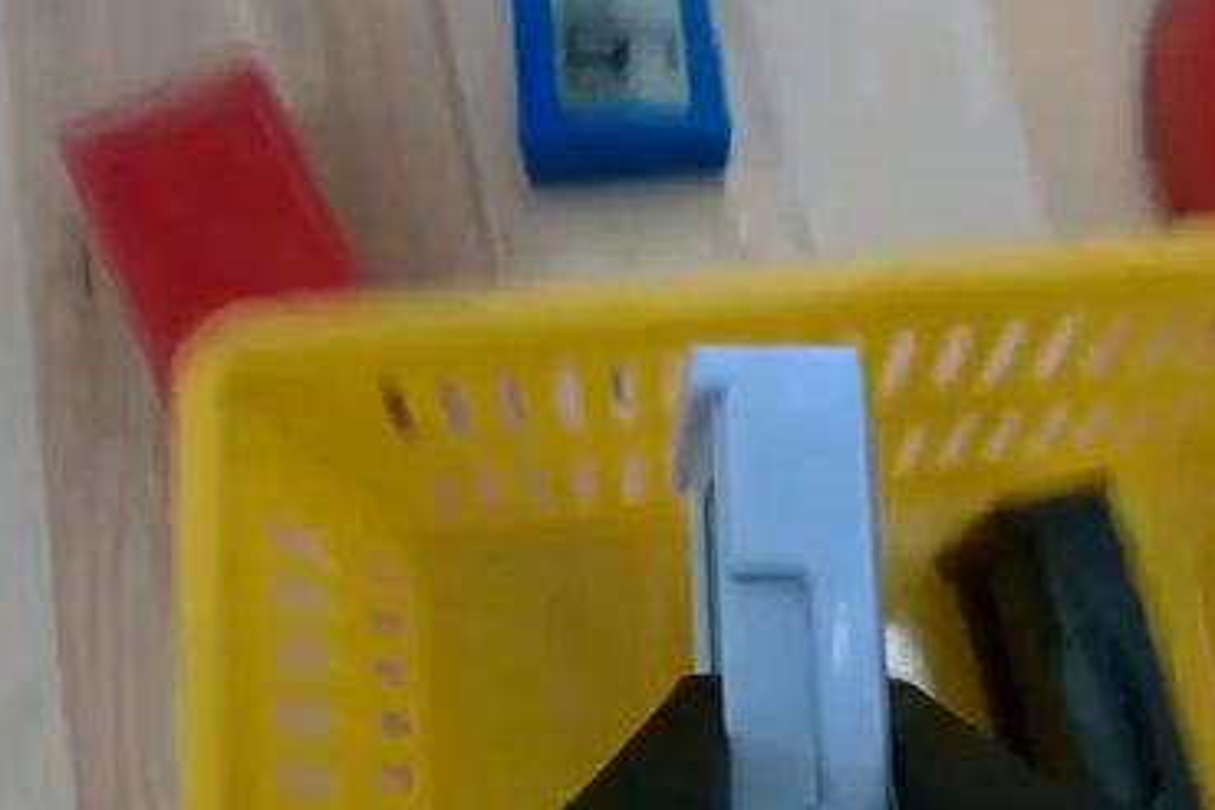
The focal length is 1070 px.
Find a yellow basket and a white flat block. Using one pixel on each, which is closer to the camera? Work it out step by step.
Yellow basket: at (304, 604), depth ≈ 12.9 cm
White flat block: at (778, 571), depth ≈ 8.9 cm
Depths: 8.9 < 12.9
Closer to the camera: white flat block
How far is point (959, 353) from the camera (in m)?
0.136
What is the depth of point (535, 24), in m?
0.179
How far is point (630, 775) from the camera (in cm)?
8.2
